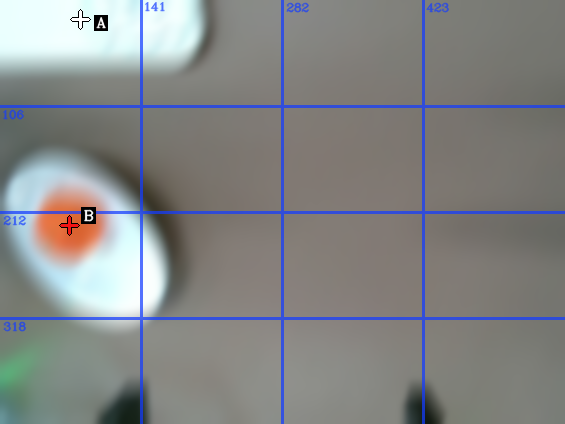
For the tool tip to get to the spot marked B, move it 25.3 cm to the left, 4.1 cm up and 33.2 cm forward.
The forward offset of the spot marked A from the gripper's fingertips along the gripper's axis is 28.7 cm.
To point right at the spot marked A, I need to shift 20.6 cm to the left and 24.3 cm up.
